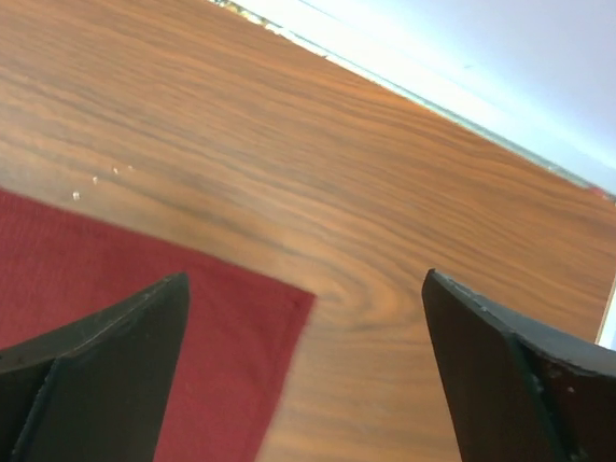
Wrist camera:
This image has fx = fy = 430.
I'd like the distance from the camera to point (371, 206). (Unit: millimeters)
Looks like 305 millimetres.
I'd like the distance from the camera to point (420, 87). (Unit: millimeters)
Looks like 318 millimetres.
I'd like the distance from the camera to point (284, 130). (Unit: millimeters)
Looks like 285 millimetres.
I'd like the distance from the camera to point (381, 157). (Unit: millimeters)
Looks like 306 millimetres.
